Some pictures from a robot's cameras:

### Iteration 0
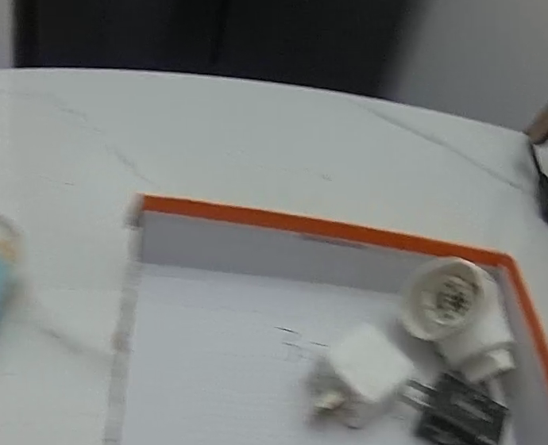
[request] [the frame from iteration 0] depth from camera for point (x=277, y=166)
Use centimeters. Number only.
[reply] 44.9
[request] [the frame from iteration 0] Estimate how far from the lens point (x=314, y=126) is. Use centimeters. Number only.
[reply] 50.7

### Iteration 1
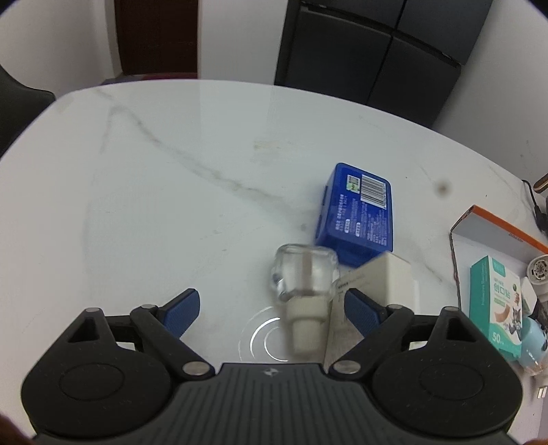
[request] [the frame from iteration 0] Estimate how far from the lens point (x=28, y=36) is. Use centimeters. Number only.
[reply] 120.1
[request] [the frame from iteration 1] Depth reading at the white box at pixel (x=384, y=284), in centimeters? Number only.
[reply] 12.6
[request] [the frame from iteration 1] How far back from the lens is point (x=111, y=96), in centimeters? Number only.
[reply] 31.0
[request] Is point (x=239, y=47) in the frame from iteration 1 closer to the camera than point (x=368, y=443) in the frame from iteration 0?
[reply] No.
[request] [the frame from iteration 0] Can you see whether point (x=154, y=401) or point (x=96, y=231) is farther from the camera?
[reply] point (x=96, y=231)
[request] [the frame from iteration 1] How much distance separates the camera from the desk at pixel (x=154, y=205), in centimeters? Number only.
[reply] 21.1
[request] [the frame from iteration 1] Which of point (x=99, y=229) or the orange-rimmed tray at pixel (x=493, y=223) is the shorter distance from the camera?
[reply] point (x=99, y=229)
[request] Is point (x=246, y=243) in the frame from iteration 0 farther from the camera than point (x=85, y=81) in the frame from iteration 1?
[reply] No.
